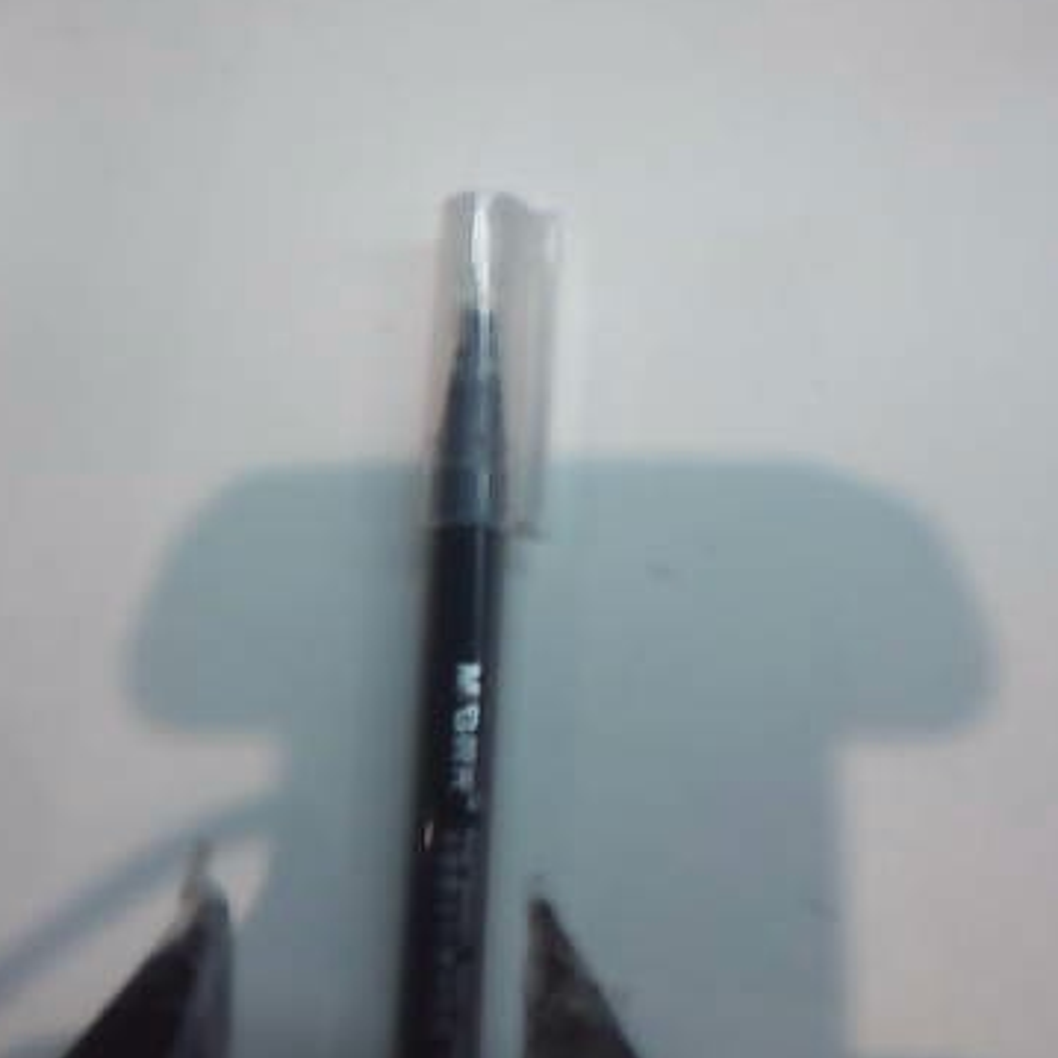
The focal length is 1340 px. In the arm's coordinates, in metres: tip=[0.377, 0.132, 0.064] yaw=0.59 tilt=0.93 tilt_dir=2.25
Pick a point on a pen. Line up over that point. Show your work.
Pen: at (496, 243)
Where the gripper would land: (440, 921)
Offset right in the image ≈ 0.003 m
Offset up in the image ≈ 0.070 m
Image right, in the arm's axes = (cos(yaw), sin(yaw)) = (cos(0.59), sin(0.59)) = (0.831, 0.556)
Image up, in the arm's axes = (-sin(yaw), cos(yaw)) = (-0.556, 0.831)
Move = offset right × image right + offset up × image up = 0.003 × (0.831, 0.556) + 0.070 × (-0.556, 0.831) = (-0.036, 0.060) m
Target = tip + move = (0.377, 0.132) + (-0.036, 0.060) = (0.341, 0.192) m
Length of the move = √((-0.036)² + 0.060²) = 0.070 m
Already lined up (within 0.02 m)? 0.070 ≥ 0.02, so no
